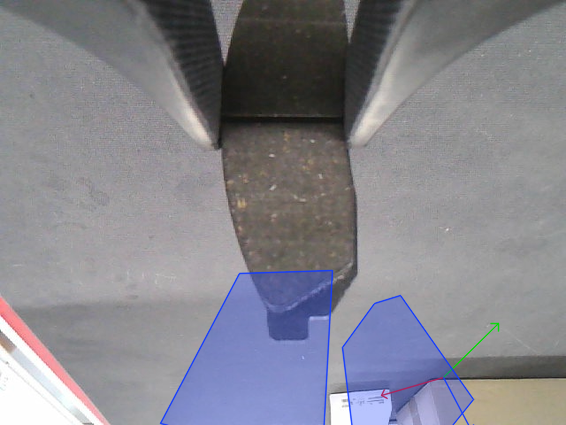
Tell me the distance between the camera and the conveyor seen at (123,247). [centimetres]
54.2 cm
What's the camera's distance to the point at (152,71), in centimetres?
8.2 cm
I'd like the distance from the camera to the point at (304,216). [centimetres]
11.7 cm
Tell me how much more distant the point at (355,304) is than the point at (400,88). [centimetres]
59.7 cm
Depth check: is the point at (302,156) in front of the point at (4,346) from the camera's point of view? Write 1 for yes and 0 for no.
1
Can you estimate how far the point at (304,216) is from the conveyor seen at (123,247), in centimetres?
47.2 cm
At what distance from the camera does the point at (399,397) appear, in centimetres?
104.3 cm
